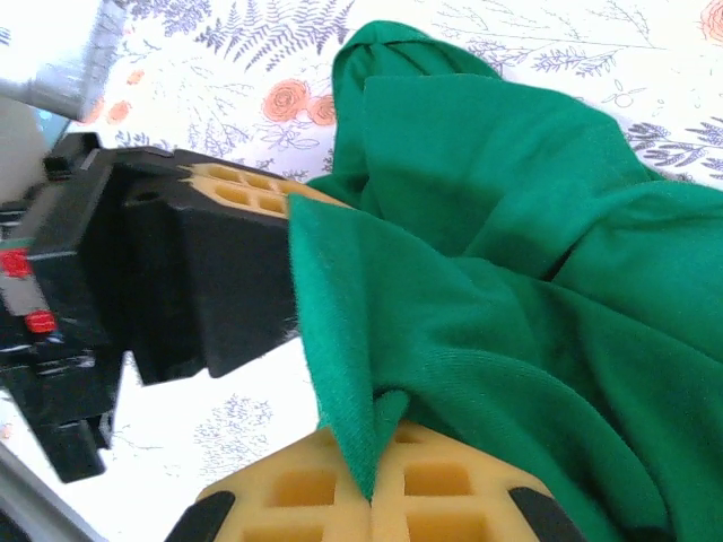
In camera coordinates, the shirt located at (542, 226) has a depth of 17.4 cm.
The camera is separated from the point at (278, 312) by 13.2 cm.
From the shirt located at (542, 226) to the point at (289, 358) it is 16.7 cm.
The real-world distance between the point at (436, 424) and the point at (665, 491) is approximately 9.1 cm.
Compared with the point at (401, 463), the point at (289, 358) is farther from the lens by 19.8 cm.
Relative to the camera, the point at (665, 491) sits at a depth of 13.3 cm.
